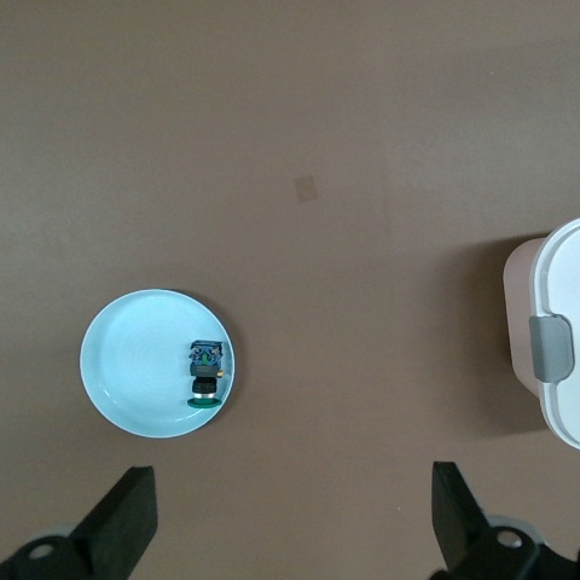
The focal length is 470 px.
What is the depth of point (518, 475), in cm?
62.4
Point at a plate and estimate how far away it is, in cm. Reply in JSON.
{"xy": [135, 347], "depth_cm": 58.0}
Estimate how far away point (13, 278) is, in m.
0.568
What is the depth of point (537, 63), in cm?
56.8
